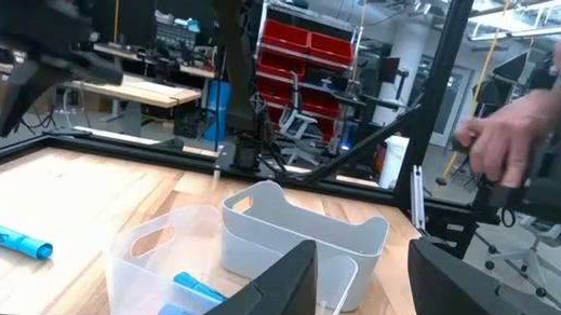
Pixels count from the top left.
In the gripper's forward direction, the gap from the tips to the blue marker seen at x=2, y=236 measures 22.9cm.
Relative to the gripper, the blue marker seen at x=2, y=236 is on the left.
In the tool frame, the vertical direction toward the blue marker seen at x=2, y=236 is down.
